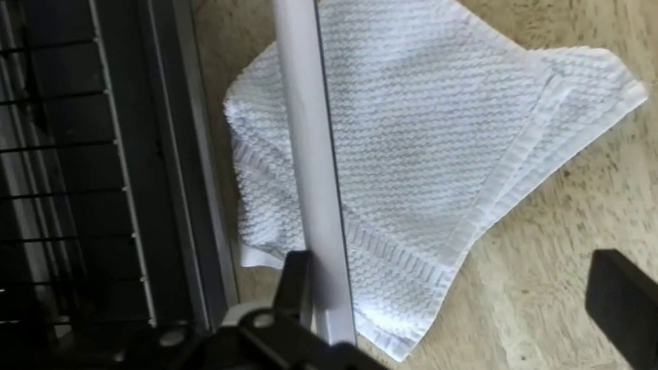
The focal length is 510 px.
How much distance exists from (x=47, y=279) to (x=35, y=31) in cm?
14.3

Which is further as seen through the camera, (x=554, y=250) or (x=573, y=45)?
(x=554, y=250)

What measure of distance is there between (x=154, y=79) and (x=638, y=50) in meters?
0.261

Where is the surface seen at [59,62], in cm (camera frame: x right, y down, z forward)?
(-13.9, -6.3, 27.7)

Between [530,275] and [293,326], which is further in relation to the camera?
[530,275]

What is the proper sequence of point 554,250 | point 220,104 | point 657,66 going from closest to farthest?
point 657,66 → point 554,250 → point 220,104

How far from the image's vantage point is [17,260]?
1.032 ft

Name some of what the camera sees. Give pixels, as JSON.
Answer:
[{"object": "wire rack", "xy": [22, 148]}]

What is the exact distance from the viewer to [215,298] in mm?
306

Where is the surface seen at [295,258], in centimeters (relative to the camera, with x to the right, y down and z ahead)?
(-0.9, 2.1, 14.8)

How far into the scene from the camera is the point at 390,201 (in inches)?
11.99

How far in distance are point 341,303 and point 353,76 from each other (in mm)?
163

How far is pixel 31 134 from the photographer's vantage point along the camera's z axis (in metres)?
0.291

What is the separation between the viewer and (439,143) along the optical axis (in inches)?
11.60

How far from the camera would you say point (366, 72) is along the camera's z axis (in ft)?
0.945

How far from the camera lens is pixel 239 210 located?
32.9cm

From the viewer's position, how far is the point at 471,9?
29.2 centimetres

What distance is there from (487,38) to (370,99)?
0.072 metres
